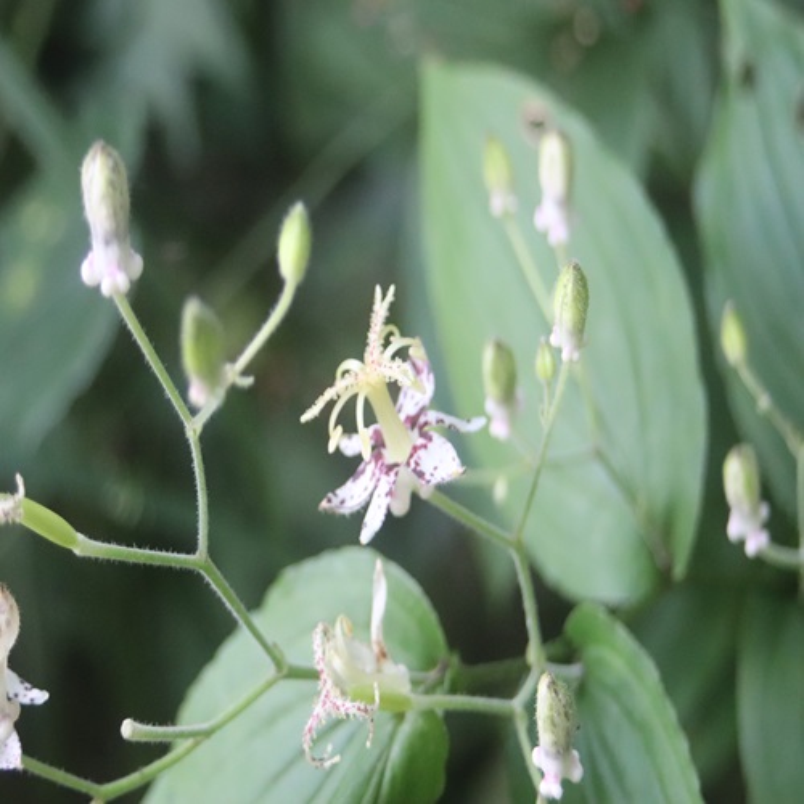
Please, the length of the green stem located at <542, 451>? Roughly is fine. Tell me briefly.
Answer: Roughly 1 inch at its longest.
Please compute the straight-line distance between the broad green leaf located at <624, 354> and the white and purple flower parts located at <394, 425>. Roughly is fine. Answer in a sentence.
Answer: It's about 3 inches.
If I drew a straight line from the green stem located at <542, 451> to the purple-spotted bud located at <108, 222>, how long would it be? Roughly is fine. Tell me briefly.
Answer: 2 inches or so.
